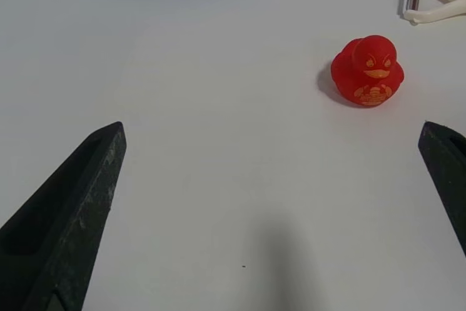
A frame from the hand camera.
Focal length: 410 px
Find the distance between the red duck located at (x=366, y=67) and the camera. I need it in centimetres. 23.8 centimetres
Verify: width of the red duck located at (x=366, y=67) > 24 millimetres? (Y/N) Y
